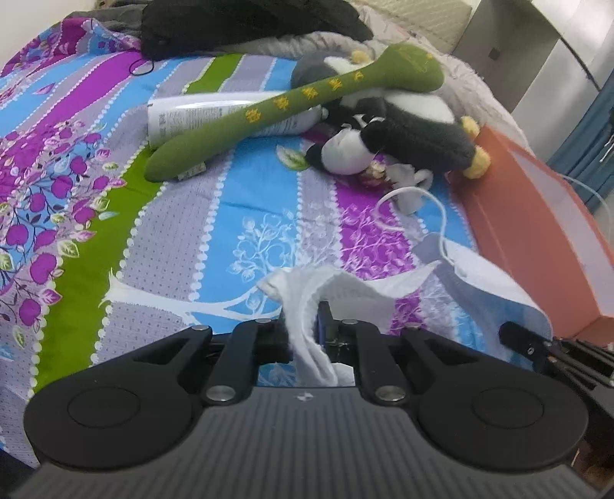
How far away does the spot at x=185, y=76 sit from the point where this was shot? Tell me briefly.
The depth is 366 mm.
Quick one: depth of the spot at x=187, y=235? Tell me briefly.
I'd estimate 219 mm.
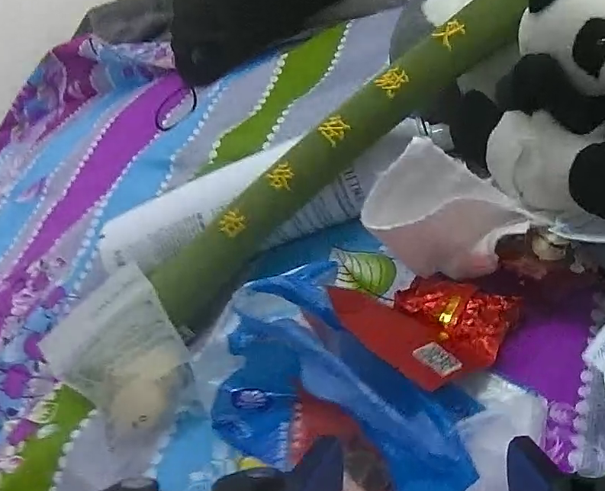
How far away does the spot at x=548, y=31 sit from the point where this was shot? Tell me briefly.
The depth is 199 mm.
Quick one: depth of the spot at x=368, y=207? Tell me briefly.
I'd estimate 233 mm.
